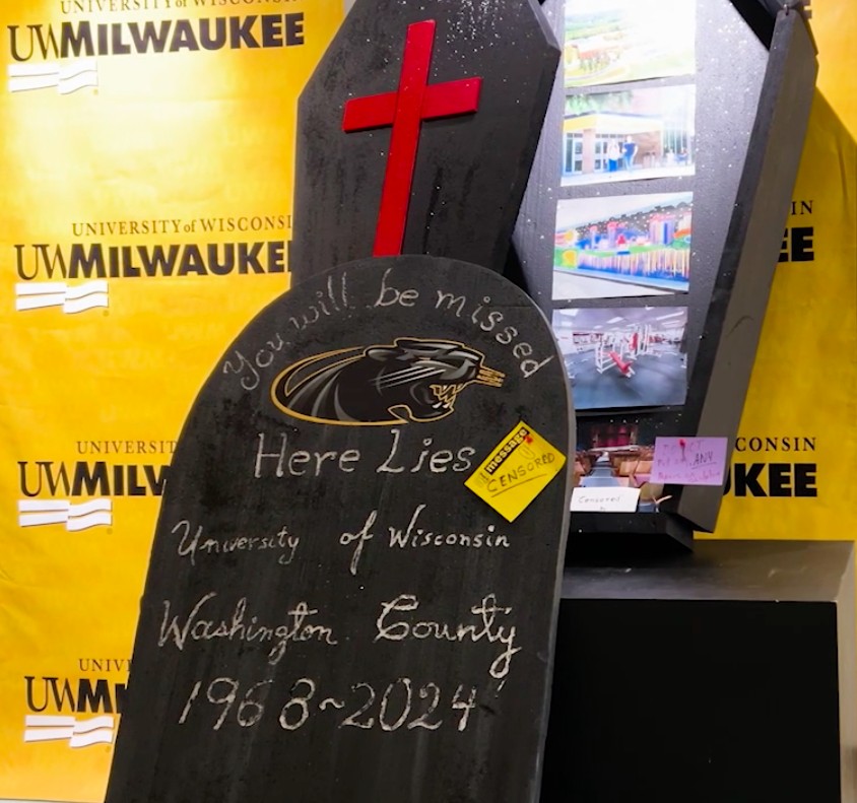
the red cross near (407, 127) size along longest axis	0.26 m.
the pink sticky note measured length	0.08 m.
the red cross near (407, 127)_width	0.14 m.
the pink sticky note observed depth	1.71 m.
